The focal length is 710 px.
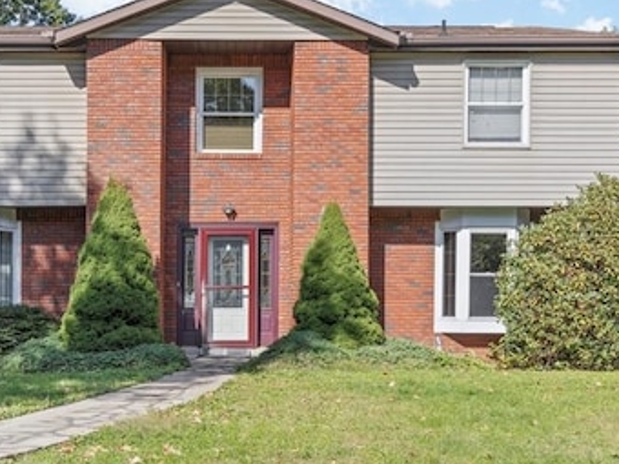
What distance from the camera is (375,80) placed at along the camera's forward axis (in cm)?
1268

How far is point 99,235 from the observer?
11.0 m

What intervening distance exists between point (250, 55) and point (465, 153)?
4157 mm

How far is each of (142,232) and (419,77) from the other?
18.2 ft

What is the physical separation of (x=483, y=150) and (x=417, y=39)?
7.54ft

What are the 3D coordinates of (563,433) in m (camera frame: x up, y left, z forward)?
(-1.76, -2.19, 6.51)

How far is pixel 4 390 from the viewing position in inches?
298

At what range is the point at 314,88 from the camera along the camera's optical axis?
12023 millimetres

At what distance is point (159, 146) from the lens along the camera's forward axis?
38.0 ft

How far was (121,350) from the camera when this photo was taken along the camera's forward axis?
10232 mm

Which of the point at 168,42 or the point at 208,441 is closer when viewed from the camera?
the point at 208,441

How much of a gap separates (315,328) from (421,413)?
14.4 feet

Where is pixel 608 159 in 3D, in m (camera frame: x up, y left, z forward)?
(1.29, -5.21, 13.16)

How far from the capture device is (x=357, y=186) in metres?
12.1

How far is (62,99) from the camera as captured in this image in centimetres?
1201

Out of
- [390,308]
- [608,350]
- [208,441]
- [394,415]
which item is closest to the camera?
[208,441]

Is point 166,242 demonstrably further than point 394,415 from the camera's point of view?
Yes

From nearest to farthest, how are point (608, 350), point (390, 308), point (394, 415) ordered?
point (394, 415)
point (608, 350)
point (390, 308)

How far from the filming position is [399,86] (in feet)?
41.7

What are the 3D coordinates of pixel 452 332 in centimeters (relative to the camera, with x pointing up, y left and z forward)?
(-176, -248, 1289)

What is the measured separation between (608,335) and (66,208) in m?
8.97

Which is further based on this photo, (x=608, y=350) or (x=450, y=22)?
(x=450, y=22)

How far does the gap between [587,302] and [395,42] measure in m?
5.15
